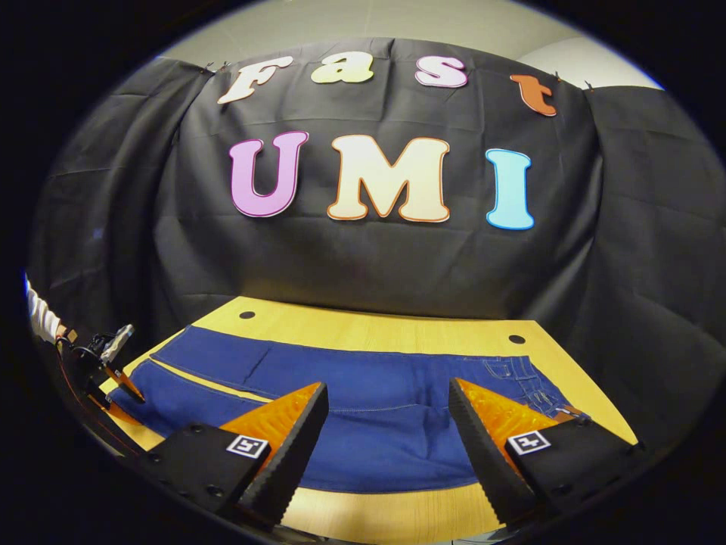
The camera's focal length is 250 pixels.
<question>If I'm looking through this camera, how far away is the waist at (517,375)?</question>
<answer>43.3cm</answer>
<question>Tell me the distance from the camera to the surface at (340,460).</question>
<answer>25.4cm</answer>
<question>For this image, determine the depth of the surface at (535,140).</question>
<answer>59.4cm</answer>
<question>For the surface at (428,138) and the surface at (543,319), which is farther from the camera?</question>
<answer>The surface at (543,319)</answer>
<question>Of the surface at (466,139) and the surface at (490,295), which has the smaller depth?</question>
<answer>The surface at (466,139)</answer>
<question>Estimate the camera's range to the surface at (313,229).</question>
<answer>74.8cm</answer>
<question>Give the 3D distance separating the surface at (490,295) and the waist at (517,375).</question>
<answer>38.4cm</answer>
